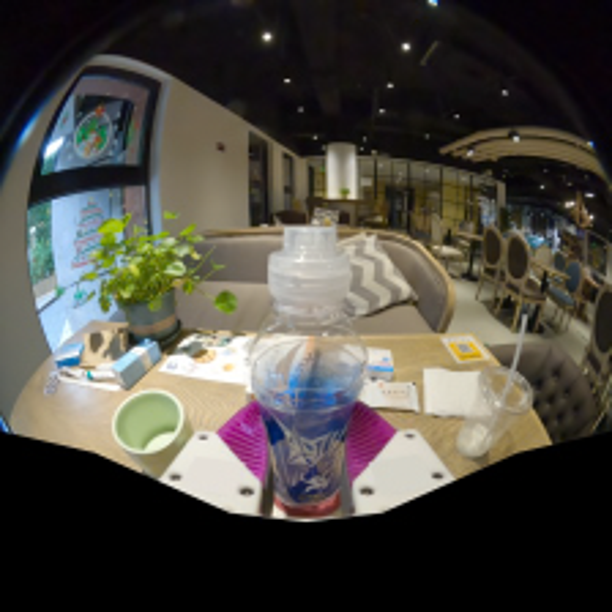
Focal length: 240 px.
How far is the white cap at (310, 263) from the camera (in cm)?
9.5
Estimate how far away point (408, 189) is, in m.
5.275
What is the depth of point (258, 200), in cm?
383.3
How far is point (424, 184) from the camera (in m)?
5.137
